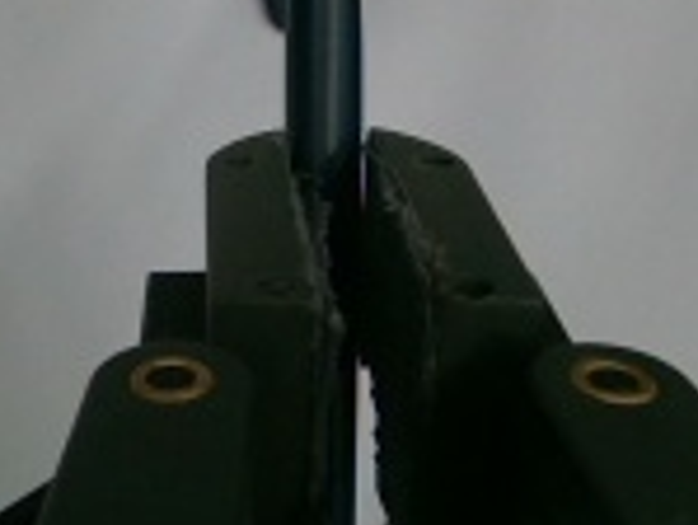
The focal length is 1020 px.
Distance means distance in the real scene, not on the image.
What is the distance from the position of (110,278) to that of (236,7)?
0.221ft

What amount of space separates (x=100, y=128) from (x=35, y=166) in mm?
16

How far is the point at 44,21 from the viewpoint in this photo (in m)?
0.21

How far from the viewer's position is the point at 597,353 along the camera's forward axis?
77mm

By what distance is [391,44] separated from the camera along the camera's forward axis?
225 mm

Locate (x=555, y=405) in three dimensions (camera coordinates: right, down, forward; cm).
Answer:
(1.4, 0.9, 7.2)

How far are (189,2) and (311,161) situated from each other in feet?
0.43

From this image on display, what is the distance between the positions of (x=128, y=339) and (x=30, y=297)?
0.02 m

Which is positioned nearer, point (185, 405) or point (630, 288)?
point (185, 405)

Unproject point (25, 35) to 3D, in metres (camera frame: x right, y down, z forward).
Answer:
(-0.068, -0.048, 0.205)

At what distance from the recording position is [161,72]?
21.0 cm

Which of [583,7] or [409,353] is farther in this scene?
[583,7]

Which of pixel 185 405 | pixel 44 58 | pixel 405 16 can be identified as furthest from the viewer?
pixel 405 16

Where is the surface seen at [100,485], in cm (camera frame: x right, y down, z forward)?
(-1.5, 1.3, 6.1)

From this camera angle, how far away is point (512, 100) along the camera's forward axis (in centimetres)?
22.8

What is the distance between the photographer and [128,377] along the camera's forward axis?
0.07 meters

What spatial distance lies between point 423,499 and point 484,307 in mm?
16

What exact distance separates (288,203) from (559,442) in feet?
0.11

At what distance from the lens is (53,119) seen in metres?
0.20

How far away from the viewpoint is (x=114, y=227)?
7.78 inches

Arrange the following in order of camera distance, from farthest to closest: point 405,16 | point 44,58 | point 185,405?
point 405,16 → point 44,58 → point 185,405

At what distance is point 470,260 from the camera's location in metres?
0.08
